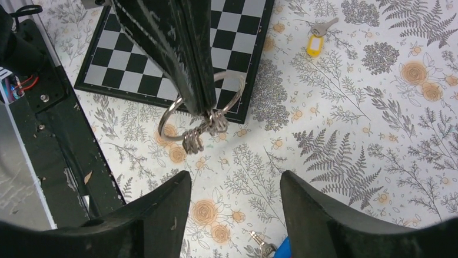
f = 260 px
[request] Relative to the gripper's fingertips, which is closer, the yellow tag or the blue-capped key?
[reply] The blue-capped key.
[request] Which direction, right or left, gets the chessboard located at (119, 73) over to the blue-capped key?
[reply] Right.
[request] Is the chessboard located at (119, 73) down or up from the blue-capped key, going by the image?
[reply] Up.
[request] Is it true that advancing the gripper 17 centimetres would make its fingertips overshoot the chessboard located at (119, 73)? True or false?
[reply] False.
